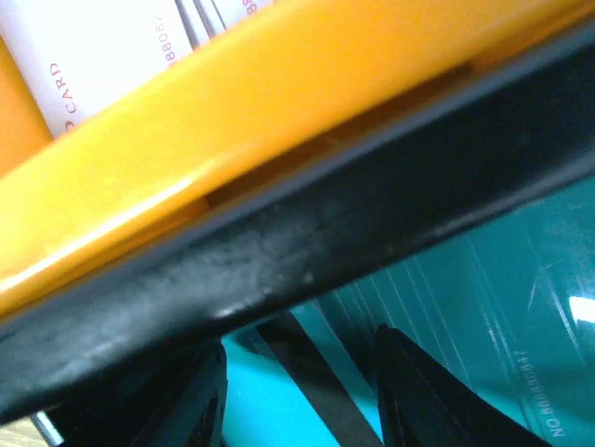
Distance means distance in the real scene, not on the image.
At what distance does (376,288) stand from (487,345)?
3.3 cm

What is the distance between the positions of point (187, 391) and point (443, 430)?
1.83 inches

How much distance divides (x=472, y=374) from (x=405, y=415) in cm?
3.0

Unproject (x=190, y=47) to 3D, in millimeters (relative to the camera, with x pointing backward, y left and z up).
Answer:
(-90, 27, 44)

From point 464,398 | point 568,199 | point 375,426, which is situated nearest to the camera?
point 464,398

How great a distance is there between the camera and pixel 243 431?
112mm

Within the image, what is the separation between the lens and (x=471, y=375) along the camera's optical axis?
0.097 meters

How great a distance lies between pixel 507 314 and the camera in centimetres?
9.2

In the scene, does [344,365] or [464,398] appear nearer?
[464,398]

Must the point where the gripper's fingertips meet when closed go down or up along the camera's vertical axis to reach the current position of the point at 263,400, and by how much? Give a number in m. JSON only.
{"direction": "down", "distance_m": 0.020}

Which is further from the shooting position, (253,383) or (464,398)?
(253,383)

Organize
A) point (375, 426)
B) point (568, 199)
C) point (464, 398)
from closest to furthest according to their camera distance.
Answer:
point (464, 398) < point (568, 199) < point (375, 426)

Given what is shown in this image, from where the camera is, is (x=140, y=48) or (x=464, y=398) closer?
(x=464, y=398)

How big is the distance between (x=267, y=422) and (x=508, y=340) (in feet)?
0.239

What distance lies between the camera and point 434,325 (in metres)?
0.095

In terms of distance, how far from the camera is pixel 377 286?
9.5 centimetres

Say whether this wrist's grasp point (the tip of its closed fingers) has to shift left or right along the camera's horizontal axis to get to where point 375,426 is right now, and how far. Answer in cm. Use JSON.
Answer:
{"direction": "right", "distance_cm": 2.2}

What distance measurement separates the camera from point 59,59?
0.097 m

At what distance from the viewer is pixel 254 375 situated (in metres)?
0.107

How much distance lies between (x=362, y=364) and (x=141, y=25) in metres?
0.106

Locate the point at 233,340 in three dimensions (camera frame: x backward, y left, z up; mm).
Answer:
(-104, 19, -33)

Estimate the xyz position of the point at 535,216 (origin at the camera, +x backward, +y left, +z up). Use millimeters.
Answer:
(-84, -55, 2)

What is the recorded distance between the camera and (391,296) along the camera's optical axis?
0.095 m

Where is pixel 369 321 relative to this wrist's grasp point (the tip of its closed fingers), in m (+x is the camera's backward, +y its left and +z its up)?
(-0.002, -0.018, 0.007)

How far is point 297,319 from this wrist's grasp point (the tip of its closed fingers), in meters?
0.008

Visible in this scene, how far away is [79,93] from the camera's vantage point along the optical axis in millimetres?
99

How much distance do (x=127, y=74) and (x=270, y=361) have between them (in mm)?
87
